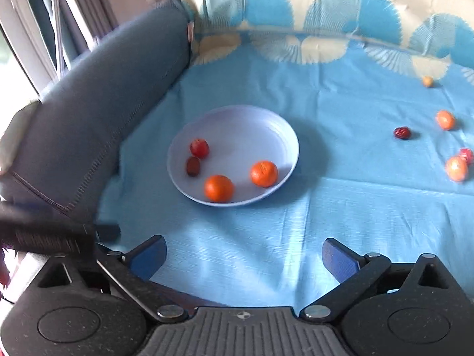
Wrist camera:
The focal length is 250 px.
<question>If a claw at its widest opening fit the plate at (242, 135) with no room to spare, could it pick up the large orange at (264, 173)?</question>
<answer>yes</answer>
<question>A tally swapped the sizes of the two items. Which item, the plate at (242, 135) or the large orange at (264, 173), did it record as the large one?</question>
<answer>the large orange</answer>
